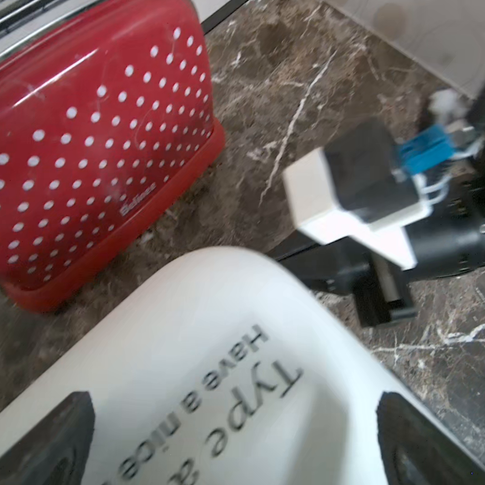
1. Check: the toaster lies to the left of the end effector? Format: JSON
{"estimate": true}
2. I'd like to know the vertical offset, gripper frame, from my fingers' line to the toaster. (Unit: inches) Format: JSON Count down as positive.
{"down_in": -2.8}
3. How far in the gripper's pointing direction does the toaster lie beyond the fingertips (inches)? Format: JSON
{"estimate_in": 4.7}
